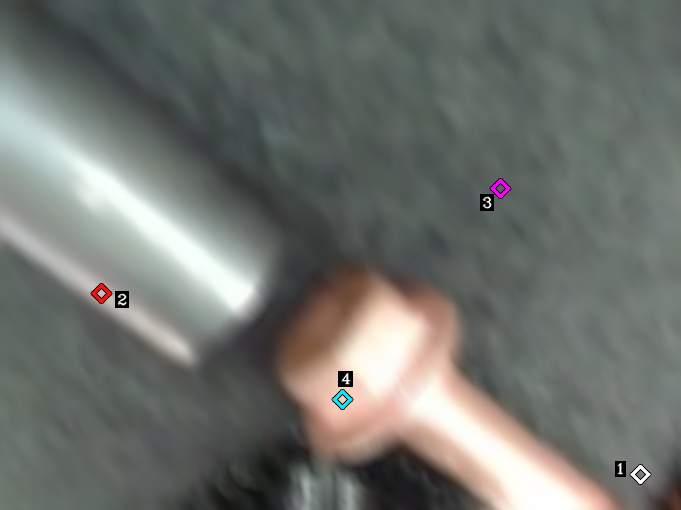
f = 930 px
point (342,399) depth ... 106 millimetres
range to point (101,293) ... 95 millimetres
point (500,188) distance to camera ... 104 millimetres
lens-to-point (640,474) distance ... 122 millimetres
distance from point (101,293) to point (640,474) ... 74 millimetres
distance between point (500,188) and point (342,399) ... 30 millimetres
